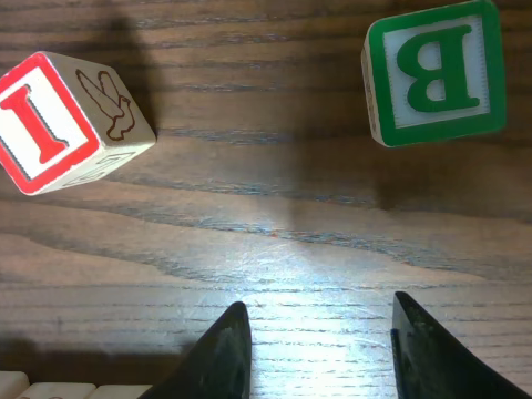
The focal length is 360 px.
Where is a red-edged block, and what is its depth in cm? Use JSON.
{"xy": [55, 116], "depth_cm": 9.6}
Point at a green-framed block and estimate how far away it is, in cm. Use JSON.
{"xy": [432, 51], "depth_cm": 8.5}
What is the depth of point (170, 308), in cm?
13.8
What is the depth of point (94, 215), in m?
0.133
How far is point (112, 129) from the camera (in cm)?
10.3
